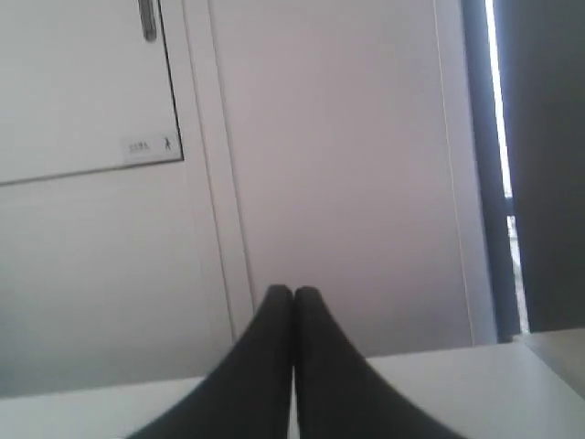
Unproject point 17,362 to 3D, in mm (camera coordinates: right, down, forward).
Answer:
(-637, 377, 1060)

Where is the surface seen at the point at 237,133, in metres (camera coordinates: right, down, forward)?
(-0.118, -0.148, 0.986)

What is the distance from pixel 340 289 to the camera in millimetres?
998

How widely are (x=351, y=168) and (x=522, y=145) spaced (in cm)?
33.8

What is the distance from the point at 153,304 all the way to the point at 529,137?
2.837 feet

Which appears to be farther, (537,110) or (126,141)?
(126,141)

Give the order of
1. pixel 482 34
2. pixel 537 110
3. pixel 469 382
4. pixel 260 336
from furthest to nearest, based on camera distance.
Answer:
pixel 482 34
pixel 537 110
pixel 469 382
pixel 260 336

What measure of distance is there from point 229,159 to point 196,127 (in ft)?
0.334

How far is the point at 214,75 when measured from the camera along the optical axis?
3.222 ft

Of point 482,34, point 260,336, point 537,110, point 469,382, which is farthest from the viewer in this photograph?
point 482,34

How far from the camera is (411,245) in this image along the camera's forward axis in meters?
0.983

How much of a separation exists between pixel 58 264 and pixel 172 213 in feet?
0.955

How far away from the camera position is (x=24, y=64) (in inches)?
38.99

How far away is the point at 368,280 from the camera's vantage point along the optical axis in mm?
992

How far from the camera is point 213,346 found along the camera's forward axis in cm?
103.0

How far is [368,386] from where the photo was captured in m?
0.073

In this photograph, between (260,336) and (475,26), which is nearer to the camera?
(260,336)

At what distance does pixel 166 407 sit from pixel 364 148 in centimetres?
61.9

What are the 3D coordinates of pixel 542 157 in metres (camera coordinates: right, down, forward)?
(0.467, -0.080, 0.845)

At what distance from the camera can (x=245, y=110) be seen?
98.3 cm

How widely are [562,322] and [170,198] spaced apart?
0.821m

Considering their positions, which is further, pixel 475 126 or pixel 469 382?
pixel 475 126

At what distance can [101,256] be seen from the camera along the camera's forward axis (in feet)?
3.373
